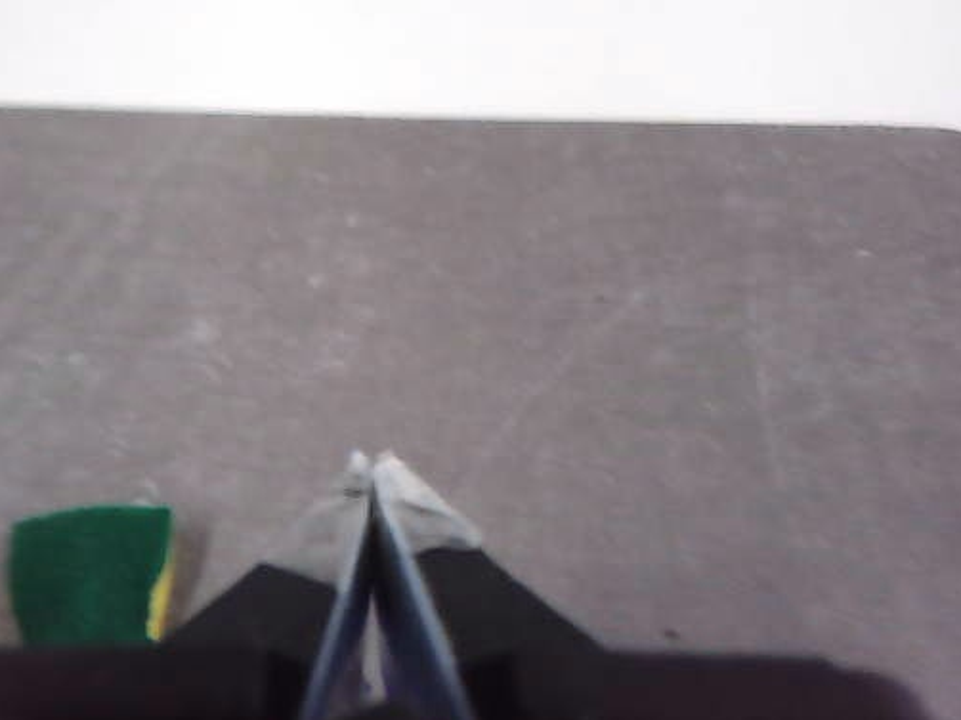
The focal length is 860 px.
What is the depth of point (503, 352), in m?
0.512
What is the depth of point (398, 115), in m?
0.800
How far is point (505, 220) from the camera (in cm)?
64.1
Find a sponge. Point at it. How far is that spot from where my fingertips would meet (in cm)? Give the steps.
Where the fingertips would meet: at (373, 482), depth ≈ 13.4 cm
Sponge: at (90, 573), depth ≈ 34.5 cm
Ahead = object depth - fingertip depth = 34.5 - 13.4 = 21.1 cm
Right of the fingertips ≈ -11.3 cm
Down from the fingertips ≈ 7.7 cm
Total distance = sqrt(ahead^2 + right^2 + down^2) = sqrt(21.1^2 + (-11.3)^2 + 7.7^2) = 25.1 cm
